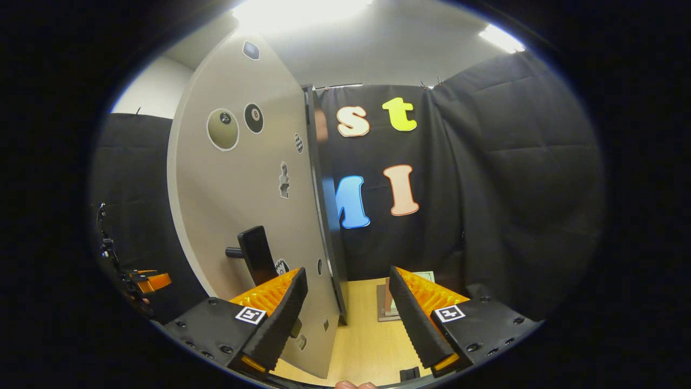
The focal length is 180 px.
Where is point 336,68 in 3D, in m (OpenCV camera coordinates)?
(-0.098, -1.498, 1.272)

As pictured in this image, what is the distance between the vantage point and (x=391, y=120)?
0.911 meters

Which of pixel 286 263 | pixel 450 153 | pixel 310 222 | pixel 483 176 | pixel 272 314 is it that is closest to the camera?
pixel 272 314

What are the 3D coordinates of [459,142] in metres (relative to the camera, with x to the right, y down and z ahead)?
(0.613, -0.341, 0.742)

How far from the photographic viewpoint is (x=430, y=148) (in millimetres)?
888

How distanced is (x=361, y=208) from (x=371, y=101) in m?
0.749

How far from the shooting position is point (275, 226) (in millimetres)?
229

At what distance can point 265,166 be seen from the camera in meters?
0.220

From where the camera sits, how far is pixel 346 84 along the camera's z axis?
92.6cm

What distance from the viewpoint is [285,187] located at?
0.275 meters

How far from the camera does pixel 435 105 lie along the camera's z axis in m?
0.846

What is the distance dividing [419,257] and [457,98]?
109.4cm

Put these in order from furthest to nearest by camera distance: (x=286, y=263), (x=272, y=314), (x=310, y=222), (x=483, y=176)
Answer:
(x=483, y=176)
(x=310, y=222)
(x=286, y=263)
(x=272, y=314)

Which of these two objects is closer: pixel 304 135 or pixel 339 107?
pixel 304 135

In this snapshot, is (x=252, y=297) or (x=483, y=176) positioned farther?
(x=483, y=176)

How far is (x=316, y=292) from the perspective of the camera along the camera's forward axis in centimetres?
32.9

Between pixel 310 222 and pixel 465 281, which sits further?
pixel 465 281

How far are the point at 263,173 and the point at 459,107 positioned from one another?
3.390 ft

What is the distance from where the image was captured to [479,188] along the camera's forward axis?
0.668 m

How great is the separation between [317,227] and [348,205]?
493mm

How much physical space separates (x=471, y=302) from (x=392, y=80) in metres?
1.365

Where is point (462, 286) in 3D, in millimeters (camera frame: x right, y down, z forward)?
(671, 576, 704)

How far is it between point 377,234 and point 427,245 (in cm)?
31.9
